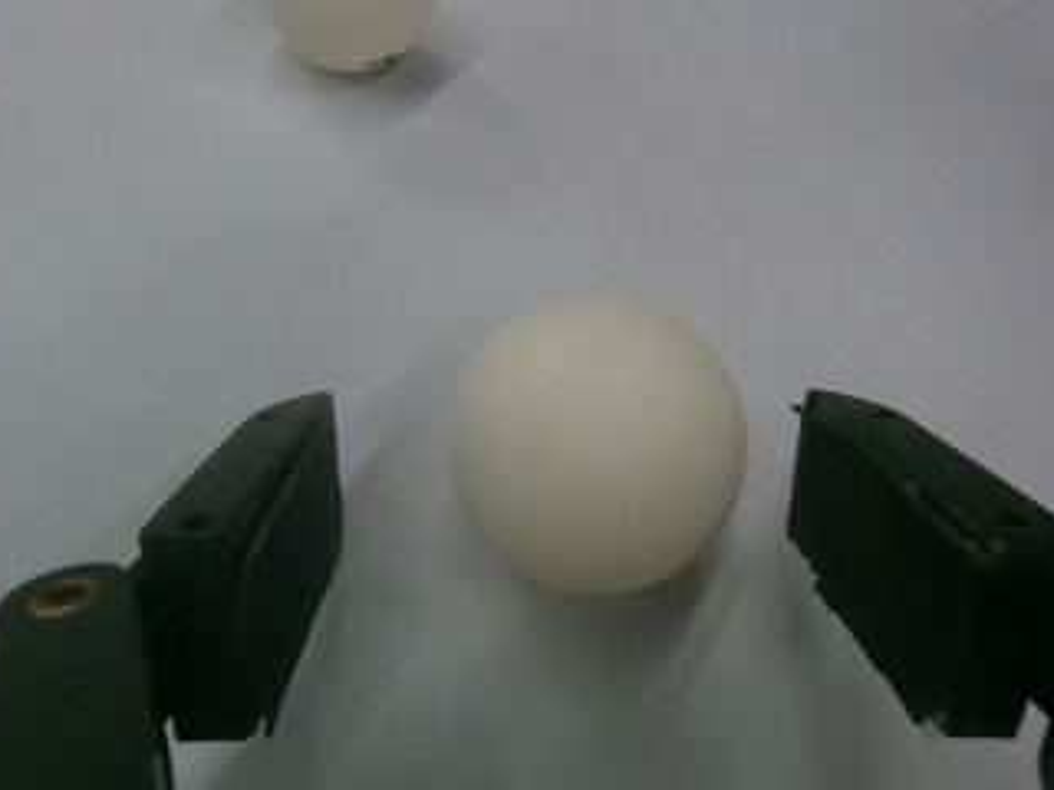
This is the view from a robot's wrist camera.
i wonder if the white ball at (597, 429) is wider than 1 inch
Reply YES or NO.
YES
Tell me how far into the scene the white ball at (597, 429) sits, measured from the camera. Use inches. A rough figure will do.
Roughly 3 inches
